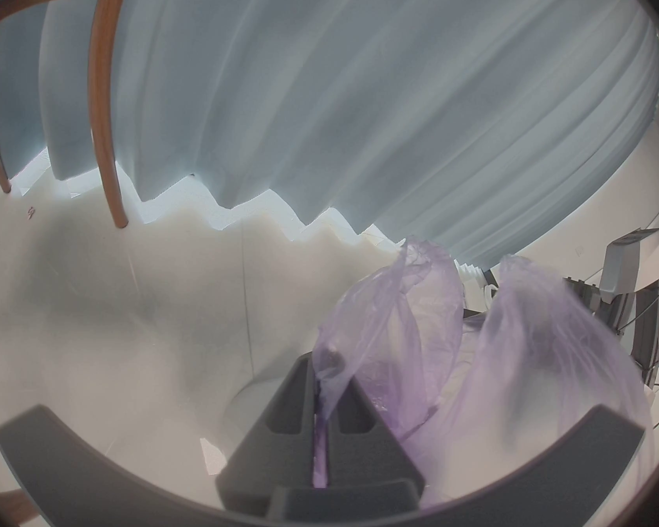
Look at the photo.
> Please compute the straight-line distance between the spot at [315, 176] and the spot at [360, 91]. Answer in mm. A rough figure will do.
207mm
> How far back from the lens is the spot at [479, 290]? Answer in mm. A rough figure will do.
1400mm
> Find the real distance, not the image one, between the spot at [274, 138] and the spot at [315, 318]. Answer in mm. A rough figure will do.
377mm
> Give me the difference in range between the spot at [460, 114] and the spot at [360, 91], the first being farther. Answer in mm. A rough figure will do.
60mm
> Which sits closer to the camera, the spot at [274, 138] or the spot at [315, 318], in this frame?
The spot at [274, 138]
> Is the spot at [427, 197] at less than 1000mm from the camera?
Yep
